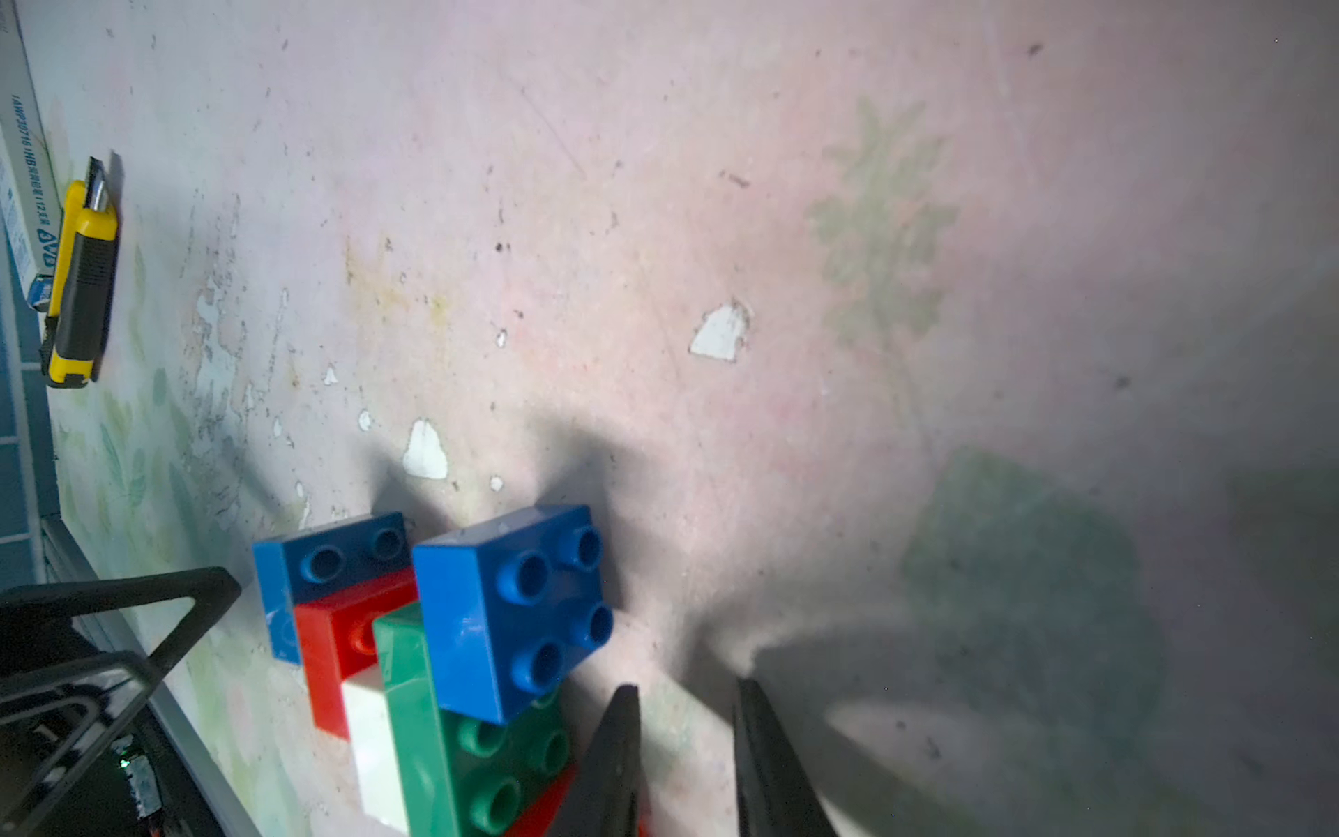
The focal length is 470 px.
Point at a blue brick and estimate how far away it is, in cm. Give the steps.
Pixel: (518, 617)
Endpoints: (425, 631), (602, 601)
Span in pixels = √((602 − 425)² + (631 − 601)²) = 180 px
Physical span ≈ 3.5 cm
Depth = focal length × physical span / span in pixels = 470 × 3.5 / 180 = 9.1 cm
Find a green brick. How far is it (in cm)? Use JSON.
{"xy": [476, 771], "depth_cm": 10.0}
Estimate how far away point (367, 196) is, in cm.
14.3
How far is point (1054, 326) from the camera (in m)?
0.067
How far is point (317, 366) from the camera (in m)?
0.168
